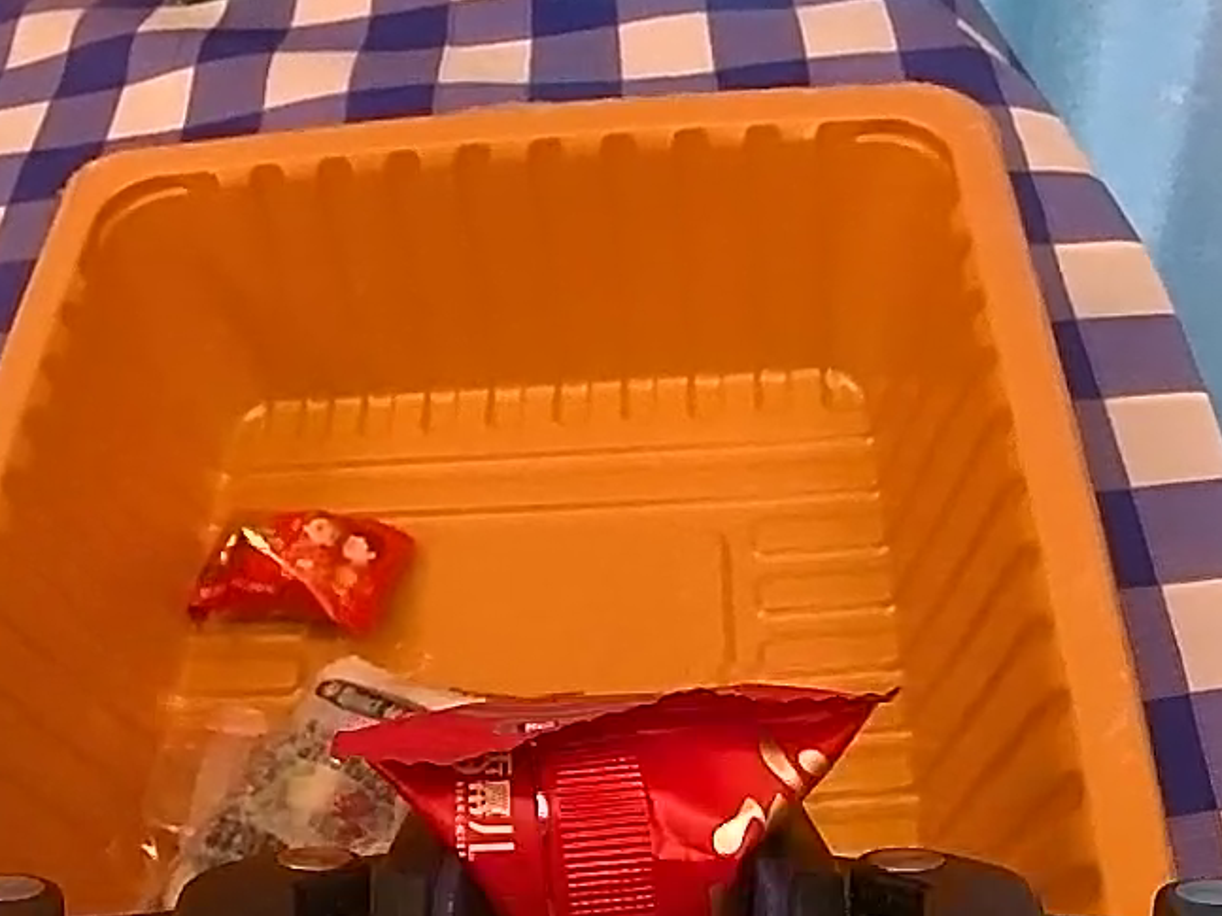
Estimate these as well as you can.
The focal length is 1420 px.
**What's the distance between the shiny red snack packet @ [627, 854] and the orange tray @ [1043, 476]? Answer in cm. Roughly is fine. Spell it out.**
Fifteen centimetres

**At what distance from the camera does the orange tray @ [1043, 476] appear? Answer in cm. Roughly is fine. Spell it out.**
Twenty-four centimetres

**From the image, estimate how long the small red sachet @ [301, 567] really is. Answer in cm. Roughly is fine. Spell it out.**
Four centimetres

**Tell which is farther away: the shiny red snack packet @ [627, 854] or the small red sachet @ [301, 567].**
The small red sachet

